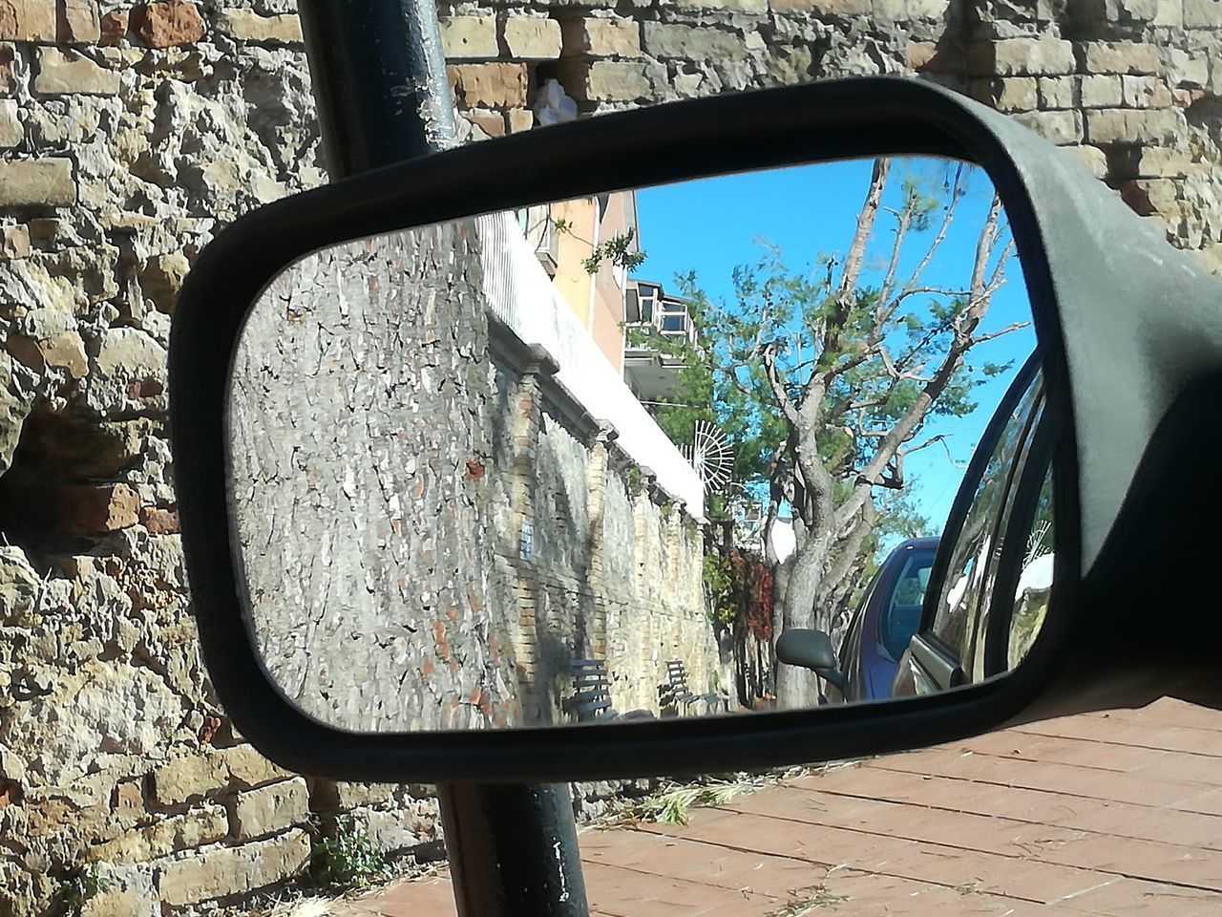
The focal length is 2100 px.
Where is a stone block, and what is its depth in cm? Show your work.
Pixel: (232, 869)
Endpoints: (158, 889), (309, 848)
Size in pixels = sqrt((309 - 158)^2 + (889 - 848)^2) = 156 px
Real size: about 26.0 cm
Depth = focal length * real size / size in pixels = 2100 * 26.0 / 156 = 350.0 cm
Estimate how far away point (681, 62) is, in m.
4.04
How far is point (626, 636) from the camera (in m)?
1.35
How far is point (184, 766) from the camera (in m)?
3.41
